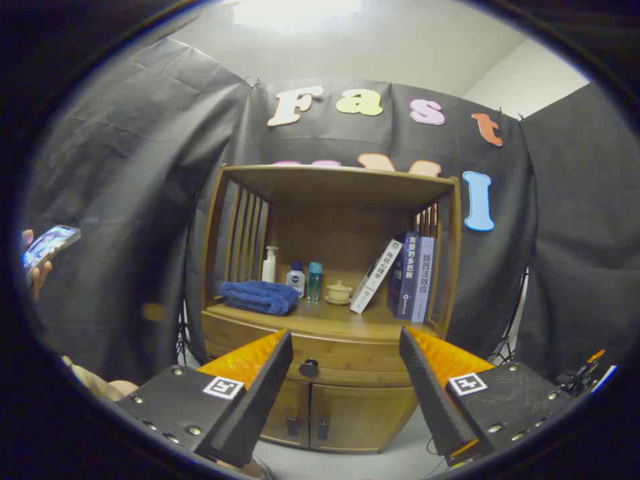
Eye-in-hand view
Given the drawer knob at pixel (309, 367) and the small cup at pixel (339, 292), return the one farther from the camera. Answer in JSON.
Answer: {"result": "small cup"}
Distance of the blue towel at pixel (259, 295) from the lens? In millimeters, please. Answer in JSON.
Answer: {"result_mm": 502}
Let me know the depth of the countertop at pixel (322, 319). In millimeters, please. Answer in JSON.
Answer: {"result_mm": 502}
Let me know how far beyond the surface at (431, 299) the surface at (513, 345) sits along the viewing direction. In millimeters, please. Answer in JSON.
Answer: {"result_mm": 191}
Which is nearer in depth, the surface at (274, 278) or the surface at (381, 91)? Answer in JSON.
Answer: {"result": "surface at (274, 278)"}
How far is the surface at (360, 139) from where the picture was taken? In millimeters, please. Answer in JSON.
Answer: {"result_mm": 857}
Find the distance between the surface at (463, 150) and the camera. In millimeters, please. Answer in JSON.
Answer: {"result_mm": 775}
